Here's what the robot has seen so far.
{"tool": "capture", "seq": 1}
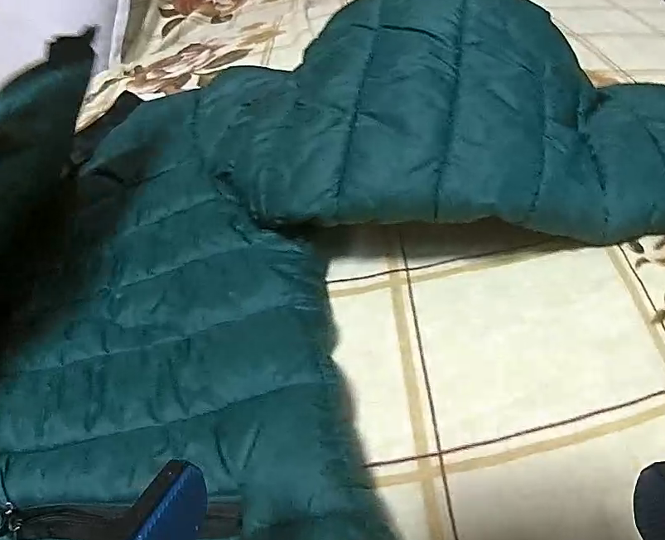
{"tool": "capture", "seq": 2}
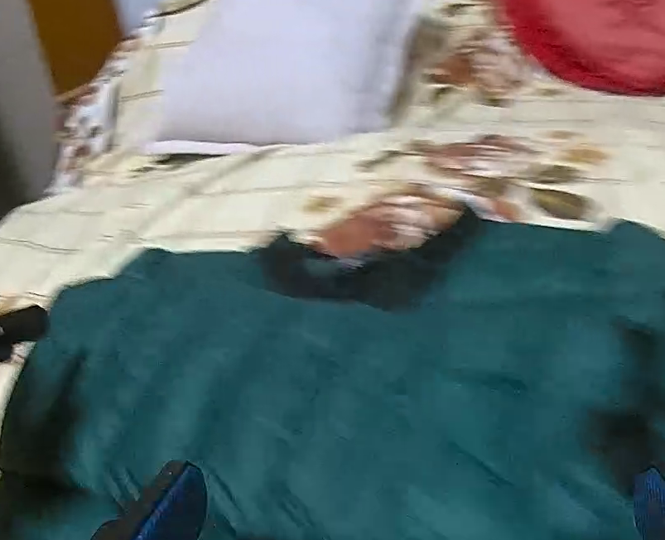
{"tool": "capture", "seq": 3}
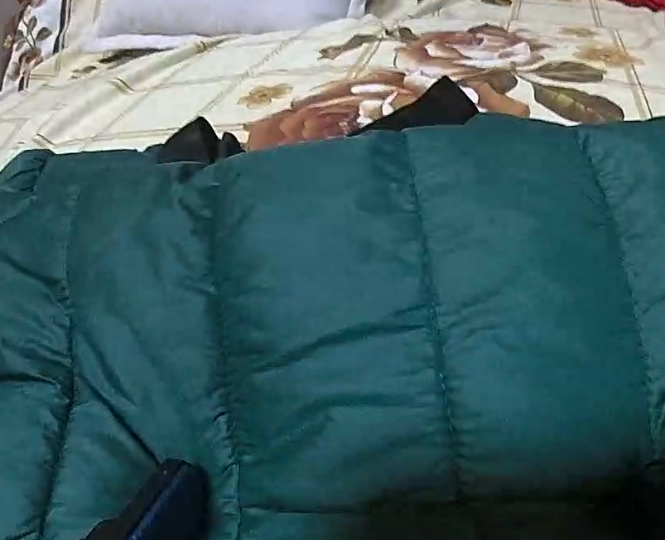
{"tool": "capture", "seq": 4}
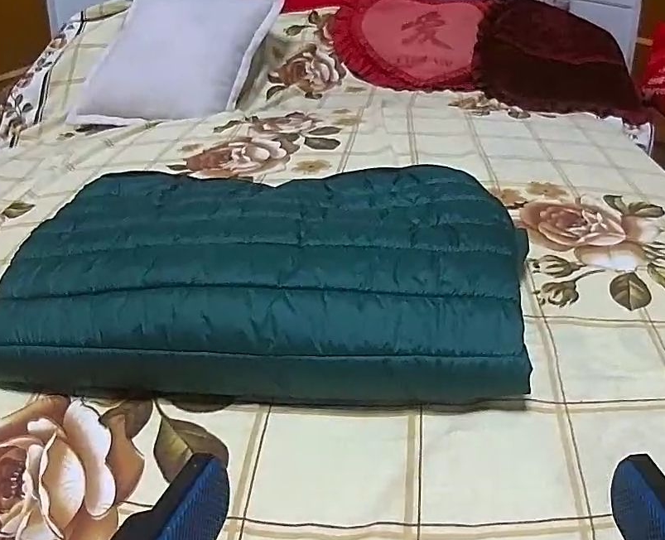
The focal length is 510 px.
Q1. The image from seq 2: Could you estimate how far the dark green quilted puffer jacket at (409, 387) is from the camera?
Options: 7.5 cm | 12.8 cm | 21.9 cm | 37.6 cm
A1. 21.9 cm

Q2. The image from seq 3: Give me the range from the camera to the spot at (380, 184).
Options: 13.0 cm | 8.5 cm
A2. 13.0 cm

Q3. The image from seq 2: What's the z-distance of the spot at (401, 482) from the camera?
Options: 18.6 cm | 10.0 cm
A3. 18.6 cm

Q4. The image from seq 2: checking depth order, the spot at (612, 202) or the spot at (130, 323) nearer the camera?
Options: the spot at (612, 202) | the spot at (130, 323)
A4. the spot at (130, 323)

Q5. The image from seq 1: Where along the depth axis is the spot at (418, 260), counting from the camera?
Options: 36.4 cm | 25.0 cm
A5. 25.0 cm

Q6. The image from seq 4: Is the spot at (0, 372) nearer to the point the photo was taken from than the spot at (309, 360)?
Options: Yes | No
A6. No

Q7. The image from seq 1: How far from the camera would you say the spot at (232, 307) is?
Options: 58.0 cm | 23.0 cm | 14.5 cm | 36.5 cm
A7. 23.0 cm

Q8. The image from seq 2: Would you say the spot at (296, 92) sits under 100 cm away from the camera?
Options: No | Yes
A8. Yes

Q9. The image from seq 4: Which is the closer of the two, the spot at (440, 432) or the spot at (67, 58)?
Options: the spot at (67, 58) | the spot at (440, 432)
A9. the spot at (440, 432)

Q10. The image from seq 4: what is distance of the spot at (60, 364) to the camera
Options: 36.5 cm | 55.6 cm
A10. 36.5 cm

